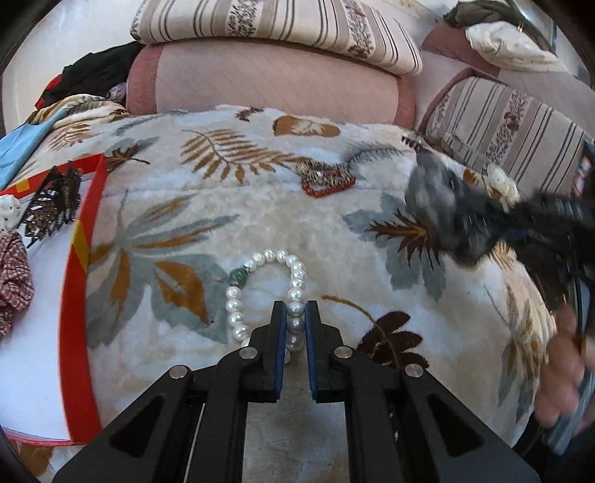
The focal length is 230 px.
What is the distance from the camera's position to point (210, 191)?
200mm

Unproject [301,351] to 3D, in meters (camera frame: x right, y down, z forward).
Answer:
(0.003, 0.058, 0.121)

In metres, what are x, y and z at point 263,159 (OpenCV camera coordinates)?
(-0.039, -0.105, 0.252)

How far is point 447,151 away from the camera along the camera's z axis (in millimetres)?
486

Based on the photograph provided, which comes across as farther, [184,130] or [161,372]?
[184,130]

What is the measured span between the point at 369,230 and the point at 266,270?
0.111m

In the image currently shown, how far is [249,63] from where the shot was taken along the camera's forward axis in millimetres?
379

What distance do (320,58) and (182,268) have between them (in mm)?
555

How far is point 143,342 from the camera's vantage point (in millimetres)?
101

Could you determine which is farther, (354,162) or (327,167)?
(354,162)

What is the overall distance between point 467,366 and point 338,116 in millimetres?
575

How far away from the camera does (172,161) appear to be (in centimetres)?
22.4

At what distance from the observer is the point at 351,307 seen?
0.148m

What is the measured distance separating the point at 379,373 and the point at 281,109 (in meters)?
0.548

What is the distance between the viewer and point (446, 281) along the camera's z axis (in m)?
0.185

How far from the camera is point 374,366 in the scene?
70mm

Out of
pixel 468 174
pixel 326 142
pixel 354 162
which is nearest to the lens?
pixel 354 162
